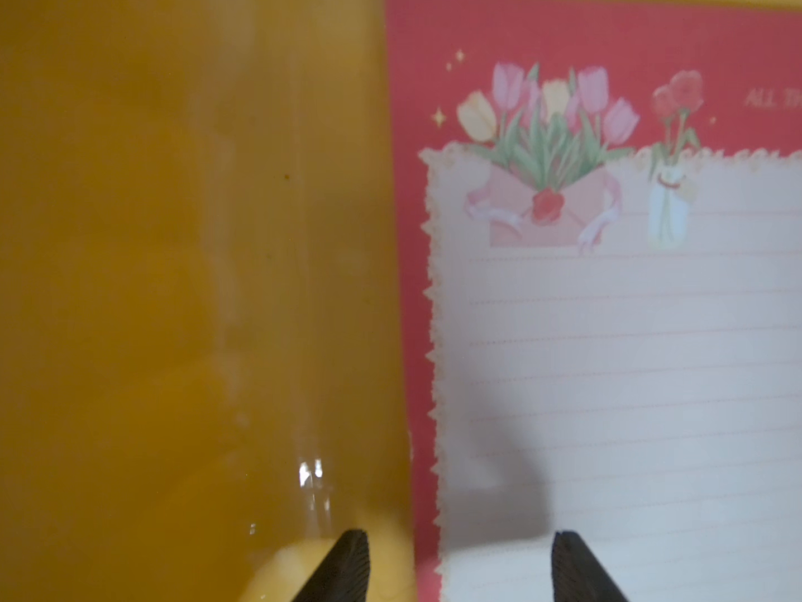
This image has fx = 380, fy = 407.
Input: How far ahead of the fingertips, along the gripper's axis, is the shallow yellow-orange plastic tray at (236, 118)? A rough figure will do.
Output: 1 inch forward.
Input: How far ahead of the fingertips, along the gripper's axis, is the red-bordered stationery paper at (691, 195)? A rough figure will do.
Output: 1 inch forward.
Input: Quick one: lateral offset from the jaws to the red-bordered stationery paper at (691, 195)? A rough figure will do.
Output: Looks like 2 inches right.
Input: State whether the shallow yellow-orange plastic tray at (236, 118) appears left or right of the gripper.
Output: I'd say left.
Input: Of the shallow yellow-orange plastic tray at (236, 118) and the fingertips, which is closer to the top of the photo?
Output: The shallow yellow-orange plastic tray at (236, 118) is nearer the top of the photo than the fingertips.
